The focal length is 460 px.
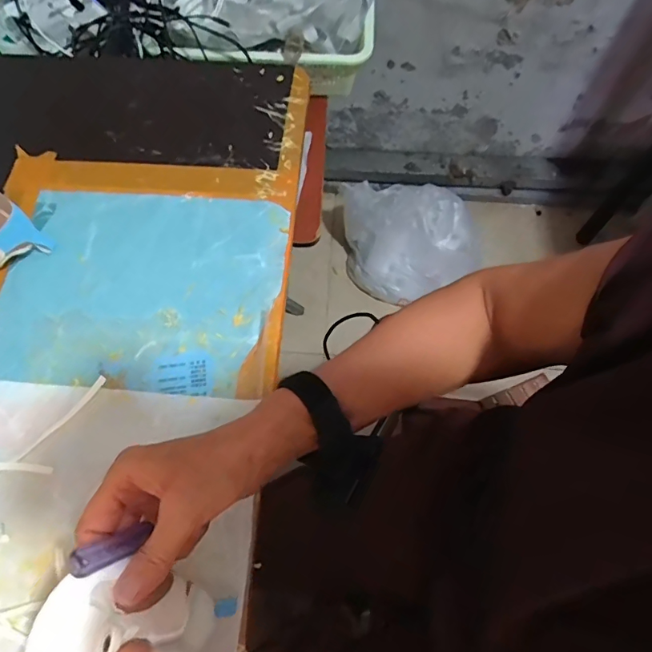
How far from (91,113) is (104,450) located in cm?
38.6

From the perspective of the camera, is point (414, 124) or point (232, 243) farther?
point (414, 124)

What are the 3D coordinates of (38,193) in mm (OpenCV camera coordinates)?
(-315, -145, 504)

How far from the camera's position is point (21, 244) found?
450 millimetres

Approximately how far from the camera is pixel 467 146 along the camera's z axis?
130.2 cm

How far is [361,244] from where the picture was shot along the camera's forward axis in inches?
46.82

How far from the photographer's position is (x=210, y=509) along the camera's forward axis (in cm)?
26.7

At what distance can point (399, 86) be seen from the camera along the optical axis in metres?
1.127

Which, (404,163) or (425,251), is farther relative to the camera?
(404,163)

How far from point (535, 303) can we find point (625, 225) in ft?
4.161

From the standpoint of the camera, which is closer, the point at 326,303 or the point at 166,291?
the point at 166,291

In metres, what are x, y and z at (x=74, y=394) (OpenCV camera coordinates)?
(-0.224, 0.061, 0.410)

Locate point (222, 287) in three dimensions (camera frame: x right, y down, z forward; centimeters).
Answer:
(-10.1, -3.7, 44.8)

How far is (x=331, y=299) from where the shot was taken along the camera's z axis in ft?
4.122

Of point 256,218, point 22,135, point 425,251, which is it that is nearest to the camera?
point 256,218

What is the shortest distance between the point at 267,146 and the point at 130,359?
0.279 m

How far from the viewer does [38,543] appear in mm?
367

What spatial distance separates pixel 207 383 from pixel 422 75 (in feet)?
3.289

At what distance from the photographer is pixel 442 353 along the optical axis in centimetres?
34.8

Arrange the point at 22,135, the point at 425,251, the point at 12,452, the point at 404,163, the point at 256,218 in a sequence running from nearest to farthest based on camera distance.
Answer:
the point at 12,452
the point at 256,218
the point at 22,135
the point at 425,251
the point at 404,163

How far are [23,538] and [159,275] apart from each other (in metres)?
0.249

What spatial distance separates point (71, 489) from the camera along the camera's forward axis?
38.0 cm

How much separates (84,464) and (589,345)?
1.283 feet
